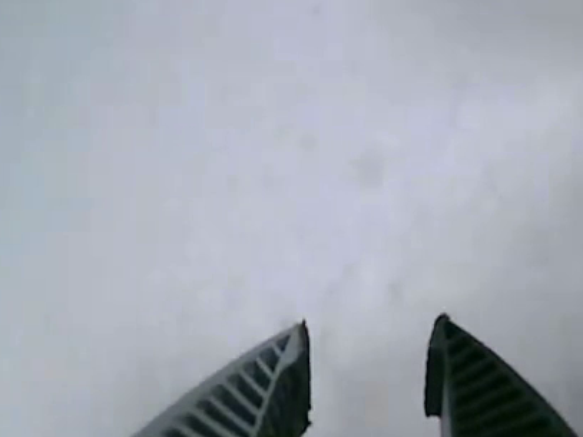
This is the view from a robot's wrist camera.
1. Tell me the distance from the viewpoint to the surface at [42, 9]. Answer in a sentence.
Its depth is about 14.4 inches.
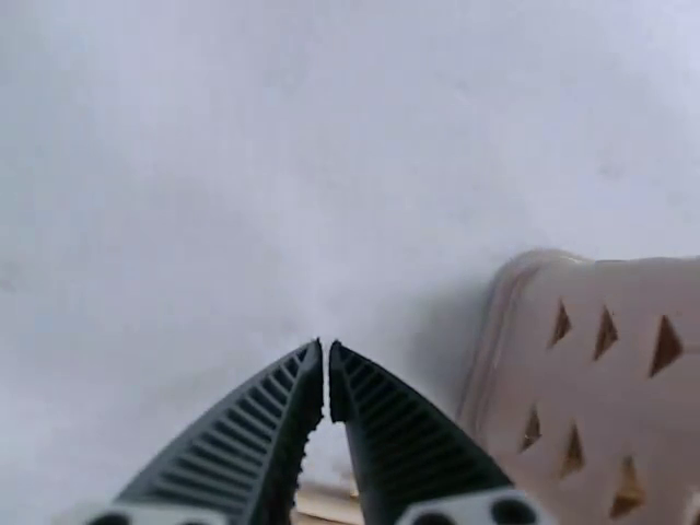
2. Tell me the distance from the viewpoint to the surface at [538, 205]. Answer in a sentence.
Its depth is about 6.6 inches.
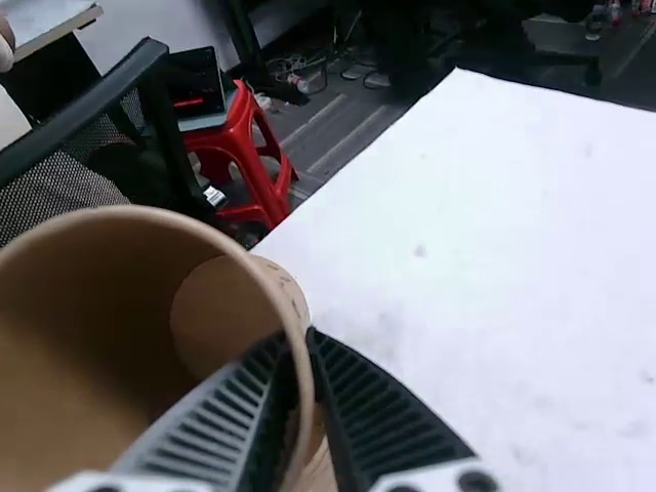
3. Tell me the distance from the viewpoint to the surface at [241, 229]. Answer in a sentence.
Its depth is about 59.8 inches.
